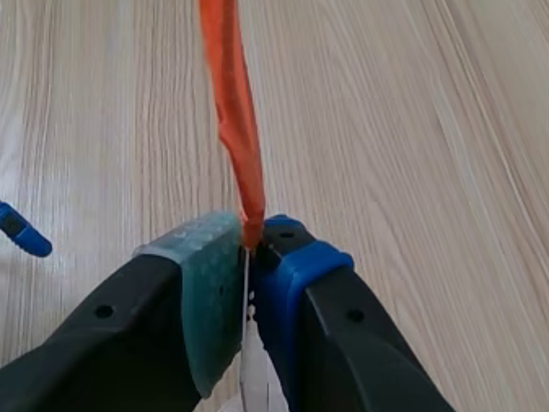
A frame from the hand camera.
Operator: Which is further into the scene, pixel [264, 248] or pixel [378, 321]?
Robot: Pixel [264, 248].
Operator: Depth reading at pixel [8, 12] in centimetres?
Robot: 58.3 cm.
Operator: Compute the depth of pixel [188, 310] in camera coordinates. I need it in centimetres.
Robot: 10.1 cm.
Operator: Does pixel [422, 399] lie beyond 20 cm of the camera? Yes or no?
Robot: No.
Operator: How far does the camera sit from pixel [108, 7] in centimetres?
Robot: 57.6 cm.
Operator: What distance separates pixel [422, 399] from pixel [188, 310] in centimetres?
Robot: 4.3 cm.
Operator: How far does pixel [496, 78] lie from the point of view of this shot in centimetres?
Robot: 49.1 cm.
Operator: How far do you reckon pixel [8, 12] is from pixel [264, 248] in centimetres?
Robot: 55.5 cm.
